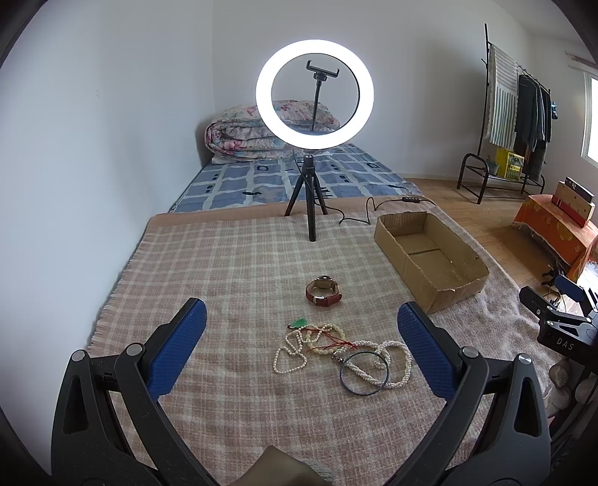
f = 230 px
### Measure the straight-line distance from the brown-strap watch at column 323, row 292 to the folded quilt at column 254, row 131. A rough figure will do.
approx. 102 cm

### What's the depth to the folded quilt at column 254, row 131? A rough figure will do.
approx. 114 cm

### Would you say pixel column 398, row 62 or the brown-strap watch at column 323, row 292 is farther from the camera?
pixel column 398, row 62

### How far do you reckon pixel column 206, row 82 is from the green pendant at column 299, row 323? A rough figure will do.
approx. 149 cm

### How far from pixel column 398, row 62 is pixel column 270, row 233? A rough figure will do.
approx. 180 cm

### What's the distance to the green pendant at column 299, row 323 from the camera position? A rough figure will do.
approx. 36 cm

